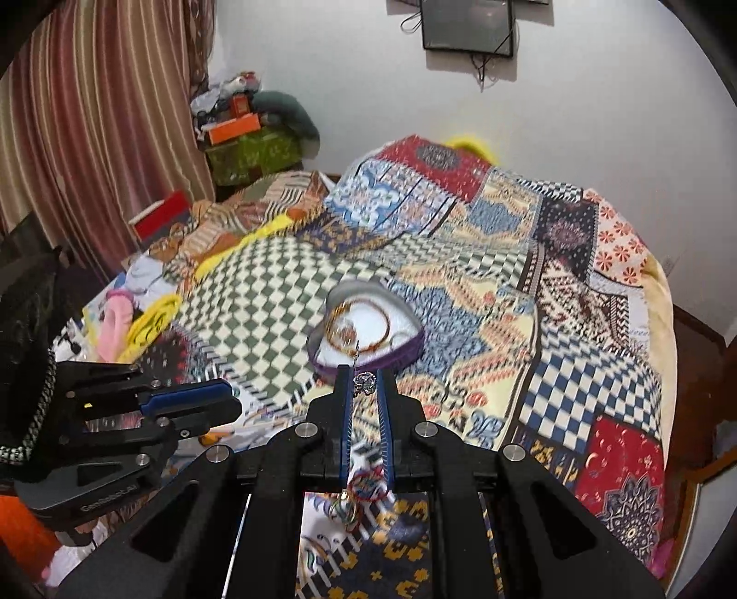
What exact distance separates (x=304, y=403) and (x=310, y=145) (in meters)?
1.773

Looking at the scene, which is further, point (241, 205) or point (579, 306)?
point (241, 205)

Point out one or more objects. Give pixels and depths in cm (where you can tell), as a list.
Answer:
- curtain [92,129]
- silver earring [365,383]
- cluttered green stand [251,150]: 131.8 cm

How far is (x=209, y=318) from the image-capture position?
0.306 metres

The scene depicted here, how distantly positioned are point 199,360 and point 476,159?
71.7 centimetres

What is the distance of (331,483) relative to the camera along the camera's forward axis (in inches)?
2.56

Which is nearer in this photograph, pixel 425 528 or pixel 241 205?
pixel 425 528

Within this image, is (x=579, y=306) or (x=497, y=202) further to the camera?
(x=497, y=202)

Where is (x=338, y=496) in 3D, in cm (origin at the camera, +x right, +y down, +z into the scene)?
(-1.3, 12.3, 15.3)

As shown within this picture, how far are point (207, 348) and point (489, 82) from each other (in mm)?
1390

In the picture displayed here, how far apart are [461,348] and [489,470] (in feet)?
0.620

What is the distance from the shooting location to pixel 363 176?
53.1cm

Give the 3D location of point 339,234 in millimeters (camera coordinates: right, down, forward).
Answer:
(-31, -109, 433)

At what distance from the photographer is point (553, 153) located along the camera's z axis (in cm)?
92.3

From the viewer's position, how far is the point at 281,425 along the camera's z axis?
20.0 cm

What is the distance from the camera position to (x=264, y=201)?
3.244 feet

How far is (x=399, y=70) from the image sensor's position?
102.2 centimetres

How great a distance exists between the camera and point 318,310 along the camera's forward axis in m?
0.305
